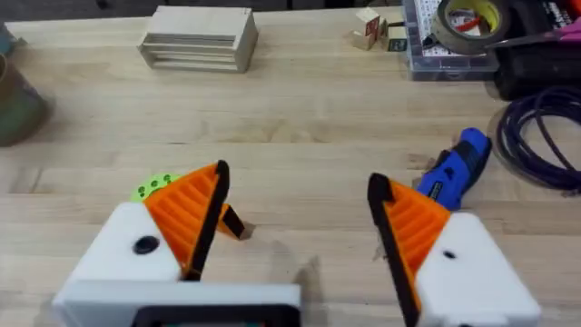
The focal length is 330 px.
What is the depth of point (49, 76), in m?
0.635
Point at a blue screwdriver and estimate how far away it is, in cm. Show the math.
Location: (454, 168)
Edges: (440, 155), (477, 178)
Size in the image = √((477 − 440)² + (178 − 155)²) = 44 px
Real size ≈ 5.4 cm
Depth = focal length × real size ÷ size in the image = 330 × 5.4 ÷ 44 = 40.5 cm
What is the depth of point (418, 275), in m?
0.140
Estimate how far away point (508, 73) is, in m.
0.484
